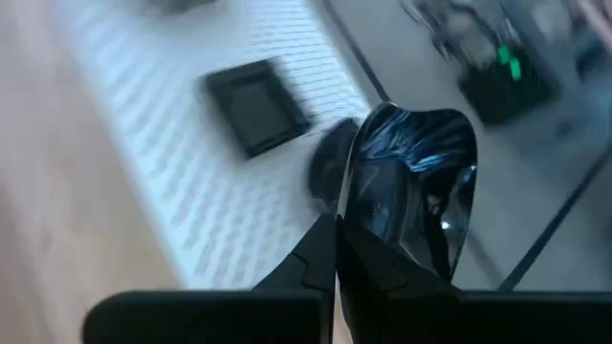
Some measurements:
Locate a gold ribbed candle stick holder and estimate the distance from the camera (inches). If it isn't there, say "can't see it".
can't see it
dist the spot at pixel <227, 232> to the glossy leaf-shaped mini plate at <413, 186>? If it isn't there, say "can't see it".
4.6 inches
